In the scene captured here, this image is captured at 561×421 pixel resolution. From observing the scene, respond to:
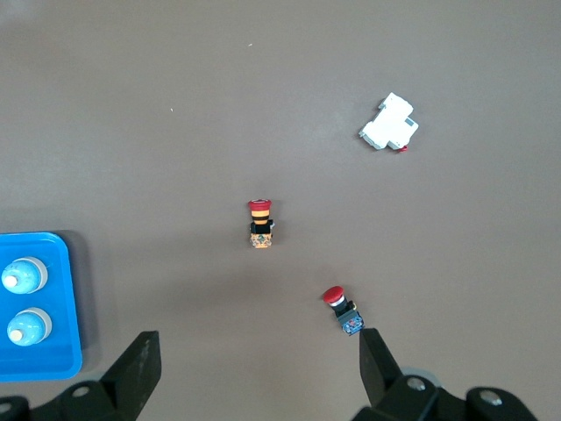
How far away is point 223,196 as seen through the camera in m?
0.576

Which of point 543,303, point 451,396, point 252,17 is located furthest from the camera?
point 543,303

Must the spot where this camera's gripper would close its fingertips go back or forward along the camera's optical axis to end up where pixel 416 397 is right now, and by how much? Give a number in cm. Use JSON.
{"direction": "back", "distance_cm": 6.6}

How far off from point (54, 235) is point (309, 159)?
0.443 metres

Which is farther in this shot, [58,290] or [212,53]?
[58,290]

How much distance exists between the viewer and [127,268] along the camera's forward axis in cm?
59.5

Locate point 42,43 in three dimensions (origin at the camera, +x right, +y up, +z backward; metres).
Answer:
(-0.397, 0.279, -0.557)

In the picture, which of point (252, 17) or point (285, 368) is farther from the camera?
point (285, 368)

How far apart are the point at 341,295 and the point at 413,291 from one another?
0.429ft

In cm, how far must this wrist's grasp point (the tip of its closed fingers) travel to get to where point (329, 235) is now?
42.3

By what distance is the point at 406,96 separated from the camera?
1.796 feet

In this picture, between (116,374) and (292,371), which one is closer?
(116,374)

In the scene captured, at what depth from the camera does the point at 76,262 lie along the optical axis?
59.8 cm

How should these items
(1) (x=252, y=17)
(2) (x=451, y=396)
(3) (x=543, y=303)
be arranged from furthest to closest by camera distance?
(3) (x=543, y=303) > (1) (x=252, y=17) > (2) (x=451, y=396)

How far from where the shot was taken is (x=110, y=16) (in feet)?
1.799

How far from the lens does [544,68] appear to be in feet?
1.752

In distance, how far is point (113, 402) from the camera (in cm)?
10.9

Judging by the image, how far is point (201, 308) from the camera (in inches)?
23.57

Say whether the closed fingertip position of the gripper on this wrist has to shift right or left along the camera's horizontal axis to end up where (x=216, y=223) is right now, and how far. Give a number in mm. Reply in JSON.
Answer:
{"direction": "left", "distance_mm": 103}

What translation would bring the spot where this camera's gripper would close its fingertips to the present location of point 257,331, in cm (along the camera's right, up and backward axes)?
(-3.4, -15.1, -43.6)

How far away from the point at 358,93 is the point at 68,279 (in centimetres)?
57.5

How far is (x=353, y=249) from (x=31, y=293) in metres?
0.579

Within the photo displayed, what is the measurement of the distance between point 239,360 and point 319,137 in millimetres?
417

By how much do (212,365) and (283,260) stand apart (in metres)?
0.235

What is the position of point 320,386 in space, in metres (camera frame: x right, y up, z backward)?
(0.068, -0.314, -0.608)

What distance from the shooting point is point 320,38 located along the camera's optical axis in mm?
542

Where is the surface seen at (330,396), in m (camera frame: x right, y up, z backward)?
(0.086, -0.335, -0.610)
